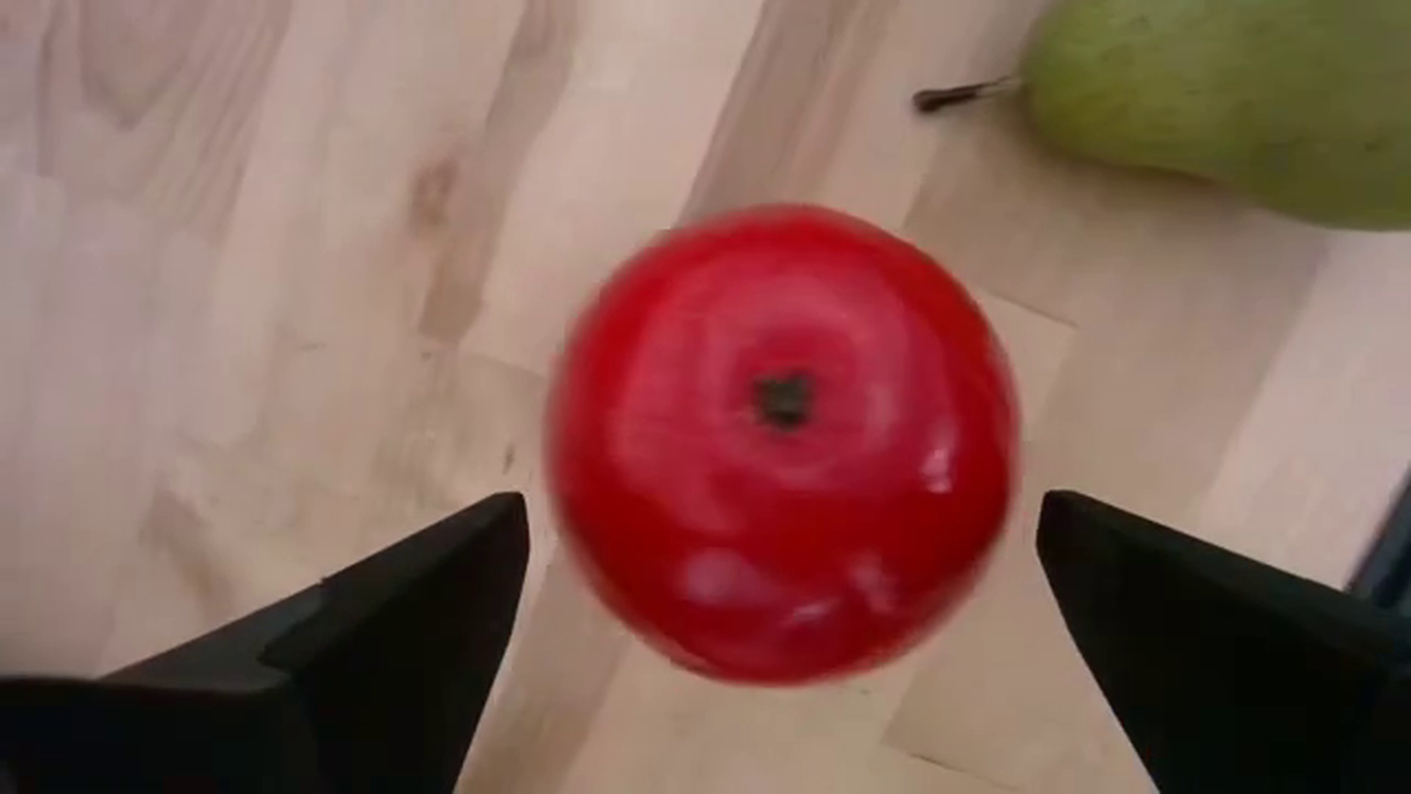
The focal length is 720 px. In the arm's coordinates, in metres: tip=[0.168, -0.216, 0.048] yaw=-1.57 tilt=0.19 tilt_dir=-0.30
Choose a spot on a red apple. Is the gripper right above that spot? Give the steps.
Red apple: at (783, 444)
Going straight down, the gripper lands at: (777, 528)
Gap right in the image ≈ -0.002 m
Gap up in the image ≈ 0.018 m
Image right, in the arm's axes = (cos(yaw), sin(yaw)) = (cos(-1.57), sin(-1.57)) = (0.001, -1.000)
Image up, in the arm's axes = (-sin(yaw), cos(yaw)) = (1.000, 0.001)
Move = gap right * image right + gap up * image up = -0.002 * (0.001, -1.000) + 0.018 * (1.000, 0.001) = (0.018, 0.002) m
Target = tip + move = (0.168, -0.216) + (0.018, 0.002) = (0.186, -0.214) m
Distance to move = sqrt(0.018^2 + 0.002^2) = 0.018 m
Lined up (within 0.02 m)? 0.018 < 0.02, so yes
